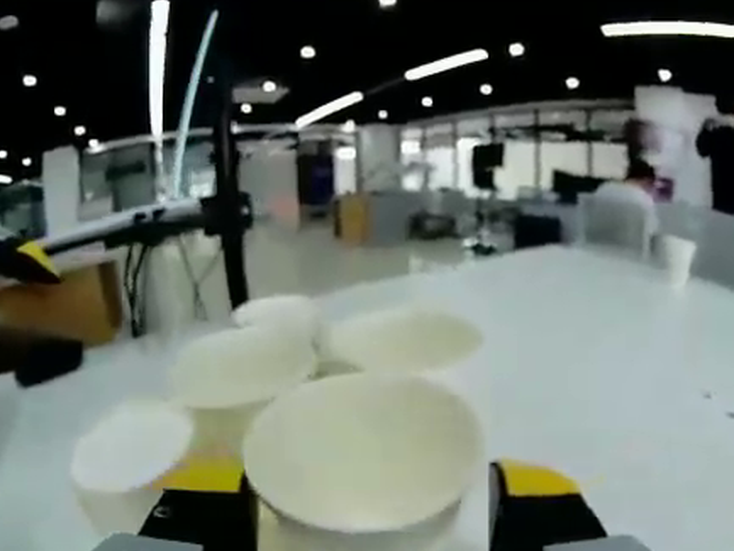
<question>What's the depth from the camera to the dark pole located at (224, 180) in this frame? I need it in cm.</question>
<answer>53.8 cm.</answer>
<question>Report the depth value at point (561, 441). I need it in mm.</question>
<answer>188 mm.</answer>
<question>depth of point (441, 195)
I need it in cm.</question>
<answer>515.8 cm.</answer>
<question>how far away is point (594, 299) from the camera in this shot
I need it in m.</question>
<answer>0.459 m.</answer>
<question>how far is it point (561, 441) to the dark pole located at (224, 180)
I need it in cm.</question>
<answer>56.3 cm.</answer>
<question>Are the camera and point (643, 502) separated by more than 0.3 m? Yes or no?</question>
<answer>No.</answer>
